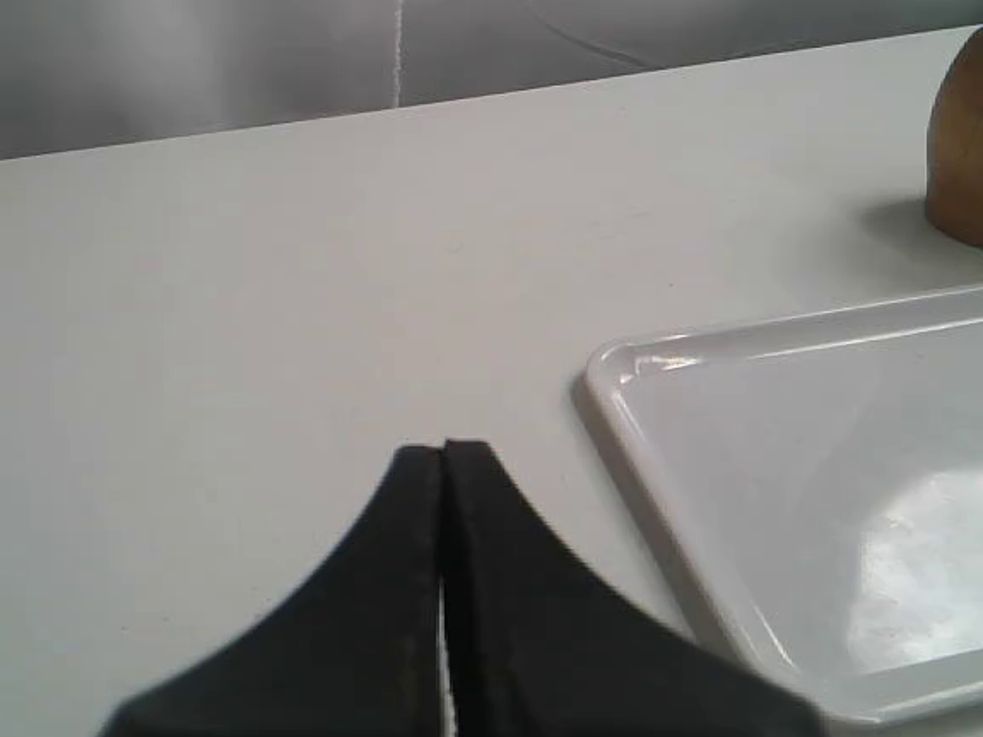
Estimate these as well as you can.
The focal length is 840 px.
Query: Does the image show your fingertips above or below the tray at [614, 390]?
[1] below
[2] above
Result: [1]
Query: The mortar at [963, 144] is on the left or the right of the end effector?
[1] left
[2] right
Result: [2]
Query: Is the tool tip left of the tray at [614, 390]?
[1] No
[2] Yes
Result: [2]
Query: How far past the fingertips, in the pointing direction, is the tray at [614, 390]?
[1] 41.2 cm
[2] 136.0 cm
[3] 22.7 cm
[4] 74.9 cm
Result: [3]
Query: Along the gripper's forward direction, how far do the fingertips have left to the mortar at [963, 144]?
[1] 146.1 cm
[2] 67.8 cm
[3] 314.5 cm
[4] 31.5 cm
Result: [4]
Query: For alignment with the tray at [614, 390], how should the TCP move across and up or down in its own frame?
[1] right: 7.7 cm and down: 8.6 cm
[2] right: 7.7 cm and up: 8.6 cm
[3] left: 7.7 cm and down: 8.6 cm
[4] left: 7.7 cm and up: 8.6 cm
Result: [1]
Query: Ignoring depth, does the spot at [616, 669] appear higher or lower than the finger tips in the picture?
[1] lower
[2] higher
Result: [1]
